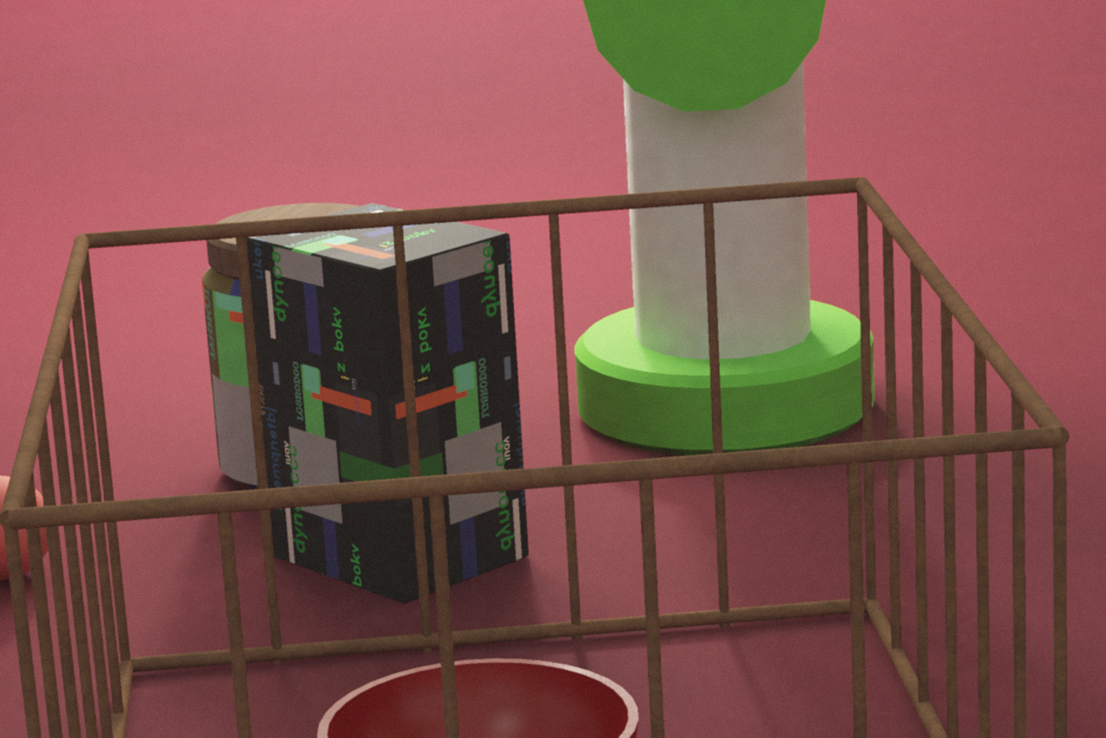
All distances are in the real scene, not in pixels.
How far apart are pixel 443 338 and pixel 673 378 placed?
17.1 centimetres

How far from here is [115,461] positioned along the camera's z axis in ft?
4.202

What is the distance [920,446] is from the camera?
75.7cm

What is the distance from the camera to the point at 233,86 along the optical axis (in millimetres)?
2027

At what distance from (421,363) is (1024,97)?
866 millimetres

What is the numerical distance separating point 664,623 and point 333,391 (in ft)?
0.497

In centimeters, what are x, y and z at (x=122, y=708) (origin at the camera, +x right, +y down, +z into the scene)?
(-14.5, 11.4, 100.8)

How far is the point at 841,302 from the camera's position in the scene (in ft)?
4.767

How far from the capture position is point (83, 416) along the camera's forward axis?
38.45 inches

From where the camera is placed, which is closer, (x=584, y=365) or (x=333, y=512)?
(x=333, y=512)

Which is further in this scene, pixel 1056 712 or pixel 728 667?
pixel 728 667

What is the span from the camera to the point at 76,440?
0.930m

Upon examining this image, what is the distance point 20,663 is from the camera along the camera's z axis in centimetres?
75.5

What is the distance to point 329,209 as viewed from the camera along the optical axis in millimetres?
1246

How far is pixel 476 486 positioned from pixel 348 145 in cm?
110.5

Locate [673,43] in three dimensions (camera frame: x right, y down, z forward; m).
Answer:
(0.048, -0.130, 1.202)

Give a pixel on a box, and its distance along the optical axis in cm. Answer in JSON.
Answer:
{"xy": [361, 397], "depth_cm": 109.2}
